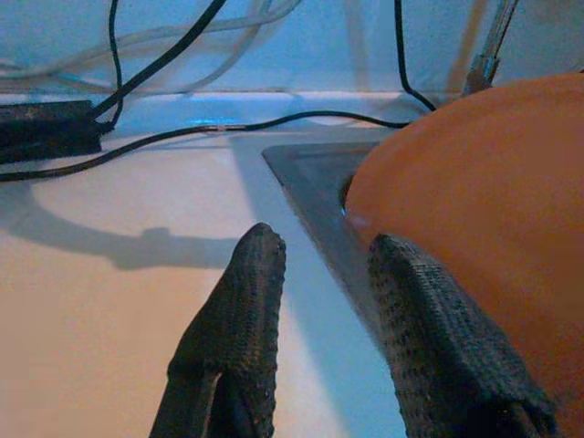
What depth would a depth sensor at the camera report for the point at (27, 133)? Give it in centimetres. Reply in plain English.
Roughly 29.0 cm.

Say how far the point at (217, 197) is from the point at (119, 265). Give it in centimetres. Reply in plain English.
roughly 9.5 cm

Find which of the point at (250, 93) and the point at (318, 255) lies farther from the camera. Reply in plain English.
The point at (250, 93), it's more distant.

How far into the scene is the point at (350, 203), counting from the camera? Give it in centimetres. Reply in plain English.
27.6 cm from the camera.

